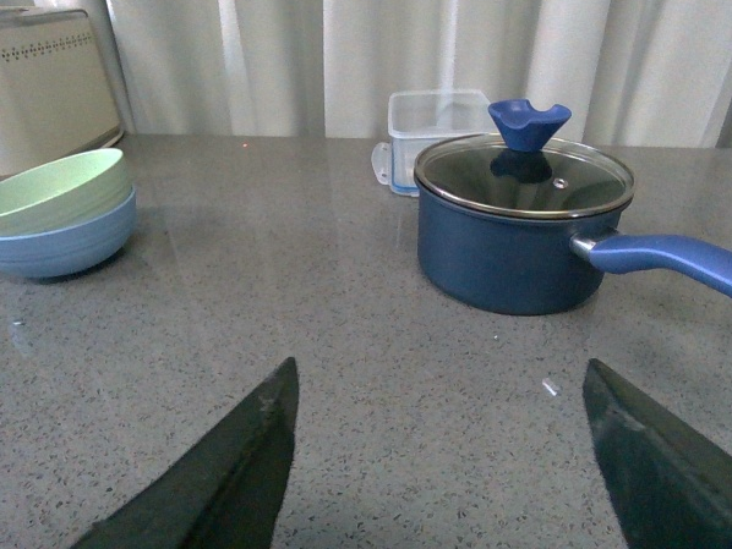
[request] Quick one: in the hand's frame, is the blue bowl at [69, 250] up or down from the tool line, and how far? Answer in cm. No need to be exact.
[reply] The up/down move of the end effector in its own frame that lines it up with the blue bowl at [69, 250] is 11 centimeters down.
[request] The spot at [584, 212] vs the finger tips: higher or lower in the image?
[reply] The spot at [584, 212] is higher in the image.
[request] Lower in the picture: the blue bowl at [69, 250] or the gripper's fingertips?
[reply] In the picture, the gripper's fingertips appear lower than the blue bowl at [69, 250].
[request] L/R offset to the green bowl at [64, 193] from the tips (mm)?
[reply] My estimate is 258 millimeters to the left.
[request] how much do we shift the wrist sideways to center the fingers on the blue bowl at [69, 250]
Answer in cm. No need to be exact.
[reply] Roughly 26 centimeters to the left for the blue bowl at [69, 250].
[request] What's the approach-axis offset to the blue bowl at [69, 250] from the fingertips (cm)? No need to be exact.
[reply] Approx. 26 centimeters.
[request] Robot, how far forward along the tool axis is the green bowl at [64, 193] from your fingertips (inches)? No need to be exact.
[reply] That'd be 10 inches.
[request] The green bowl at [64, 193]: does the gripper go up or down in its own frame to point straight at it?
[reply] For pointing at the green bowl at [64, 193], the required vertical shift in gripper coordinates is down.
